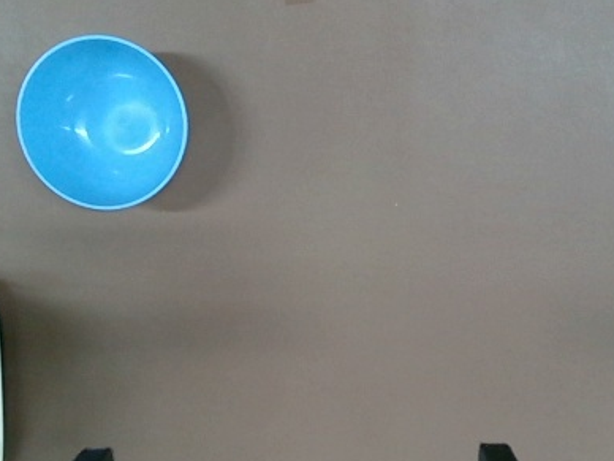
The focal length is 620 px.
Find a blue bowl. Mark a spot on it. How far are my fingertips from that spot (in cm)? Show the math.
Where the fingertips would meet: pixel (300, 457), depth ≈ 16.4 cm
Blue bowl: pixel (103, 124), depth ≈ 52.0 cm
Forward = object depth - fingertip depth = 52.0 - 16.4 = 35.6 cm
Right of the fingertips ≈ -19.0 cm
Down from the fingertips ≈ -14.8 cm
Distance = √(forward² + right² + down²) = √(35.6² + (-19.0)² + (-14.8)²) = 43.0 cm
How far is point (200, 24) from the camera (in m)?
0.52
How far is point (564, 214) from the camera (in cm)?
53.5
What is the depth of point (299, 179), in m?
0.53
